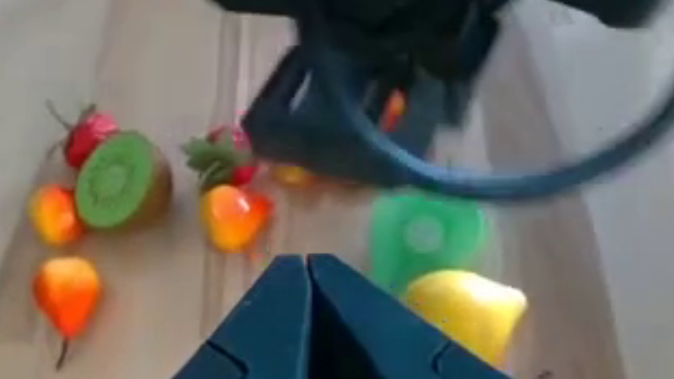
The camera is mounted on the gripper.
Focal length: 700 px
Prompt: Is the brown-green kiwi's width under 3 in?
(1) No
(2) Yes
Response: (2)

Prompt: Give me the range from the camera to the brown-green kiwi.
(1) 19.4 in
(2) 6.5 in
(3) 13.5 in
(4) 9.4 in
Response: (3)

